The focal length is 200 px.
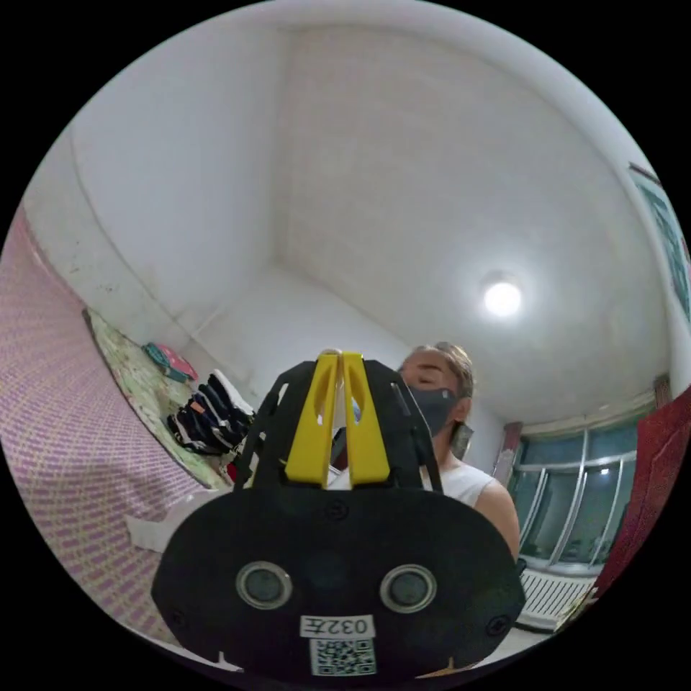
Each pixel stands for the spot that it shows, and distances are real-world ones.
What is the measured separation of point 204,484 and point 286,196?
10.105 feet

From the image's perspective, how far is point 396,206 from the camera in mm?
1697

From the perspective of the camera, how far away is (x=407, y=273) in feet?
7.628

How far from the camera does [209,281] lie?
2.231 m

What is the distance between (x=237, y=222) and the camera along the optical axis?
6.419 ft

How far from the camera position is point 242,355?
2713mm

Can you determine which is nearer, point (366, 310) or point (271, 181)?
point (271, 181)

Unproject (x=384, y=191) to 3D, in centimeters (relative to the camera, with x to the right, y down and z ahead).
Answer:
(35.6, -158.9, 160.8)

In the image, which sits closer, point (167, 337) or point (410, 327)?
point (167, 337)

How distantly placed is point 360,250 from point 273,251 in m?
1.610

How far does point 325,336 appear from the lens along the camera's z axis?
3196 mm

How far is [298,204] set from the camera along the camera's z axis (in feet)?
7.079

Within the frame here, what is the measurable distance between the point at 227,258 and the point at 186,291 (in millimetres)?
689

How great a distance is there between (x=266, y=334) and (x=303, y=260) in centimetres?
132.8

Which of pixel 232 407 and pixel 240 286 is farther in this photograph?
pixel 240 286

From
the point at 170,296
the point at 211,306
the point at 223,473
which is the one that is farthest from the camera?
the point at 211,306

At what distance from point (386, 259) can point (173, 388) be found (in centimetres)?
290.2

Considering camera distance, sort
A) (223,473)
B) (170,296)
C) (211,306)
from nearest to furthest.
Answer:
(223,473) < (170,296) < (211,306)

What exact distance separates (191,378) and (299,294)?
7.023ft

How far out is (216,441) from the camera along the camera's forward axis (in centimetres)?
128.3

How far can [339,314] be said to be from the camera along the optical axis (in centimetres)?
337.6

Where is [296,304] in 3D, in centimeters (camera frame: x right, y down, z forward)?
(-85.4, -77.7, 321.9)

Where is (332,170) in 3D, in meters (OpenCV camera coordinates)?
(-0.173, -1.904, 1.607)
